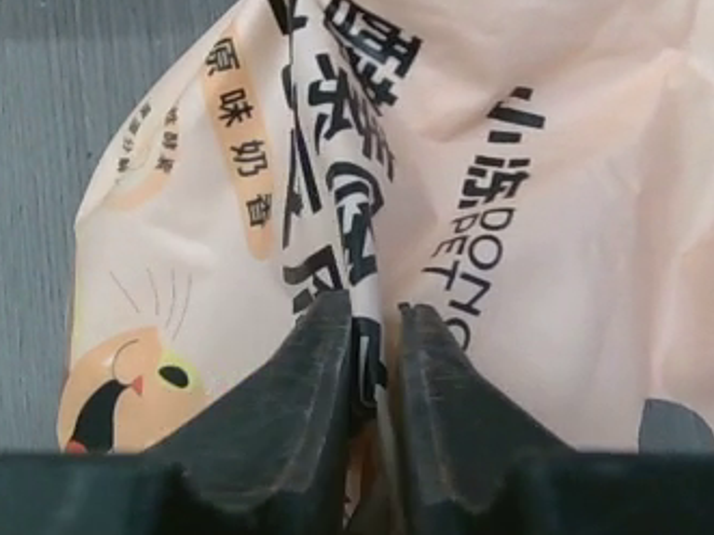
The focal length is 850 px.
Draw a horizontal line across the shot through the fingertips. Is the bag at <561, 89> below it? no
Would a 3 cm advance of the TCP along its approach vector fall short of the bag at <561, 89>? yes
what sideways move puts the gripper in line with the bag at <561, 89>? 38 mm right
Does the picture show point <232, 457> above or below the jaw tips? below
